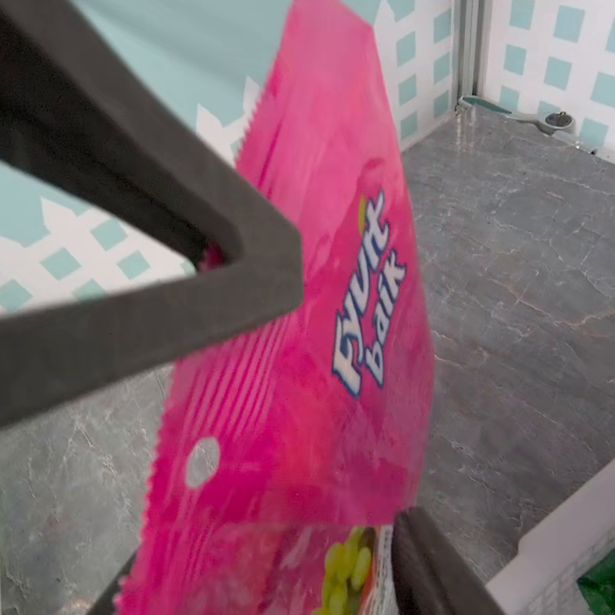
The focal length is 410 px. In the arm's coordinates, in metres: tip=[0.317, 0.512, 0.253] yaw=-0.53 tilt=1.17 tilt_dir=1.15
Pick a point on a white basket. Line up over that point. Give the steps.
White basket: pixel (594, 520)
Going straight down, the gripper lands at: (295, 547)
Error right in the picture ≈ 0.112 m
Error up in the picture ≈ 0.033 m
Picture right, in the arm's axes = (cos(yaw), sin(yaw)) = (cos(-0.53), sin(-0.53)) = (0.863, -0.506)
Picture up, in the arm's axes = (-sin(yaw), cos(yaw)) = (0.506, 0.863)
Move = error right * picture right + error up * picture up = 0.112 * (0.863, -0.506) + 0.033 * (0.506, 0.863) = (0.113, -0.028) m
Target = tip + move = (0.317, 0.512) + (0.113, -0.028) = (0.430, 0.484) m
Length of the move = sqrt(0.113^2 + (-0.028)^2) = 0.116 m
Lined up to begin with (within 0.02 m)? 0.116 >= 0.02, so no
